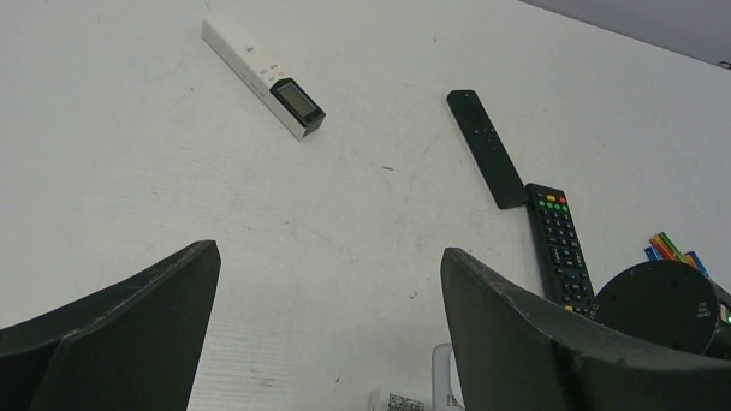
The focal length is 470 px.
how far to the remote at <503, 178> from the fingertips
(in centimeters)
39.3
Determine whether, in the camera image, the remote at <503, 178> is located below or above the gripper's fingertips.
above
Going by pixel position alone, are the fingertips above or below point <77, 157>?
below
